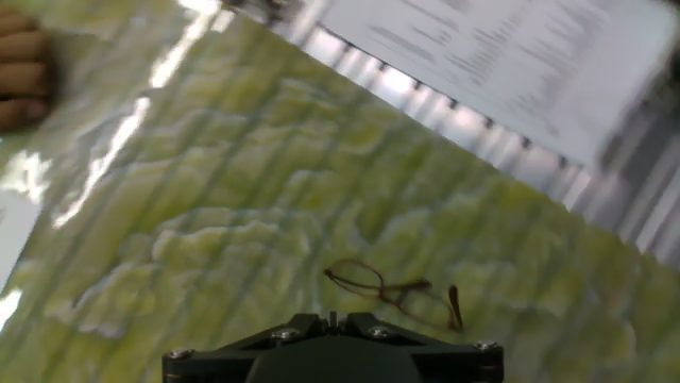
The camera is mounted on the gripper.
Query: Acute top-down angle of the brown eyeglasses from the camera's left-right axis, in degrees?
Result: 14 deg
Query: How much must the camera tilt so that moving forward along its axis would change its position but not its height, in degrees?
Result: 86 deg
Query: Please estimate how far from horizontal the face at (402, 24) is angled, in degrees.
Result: 2 deg
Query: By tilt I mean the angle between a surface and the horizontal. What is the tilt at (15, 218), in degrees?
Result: 1 deg
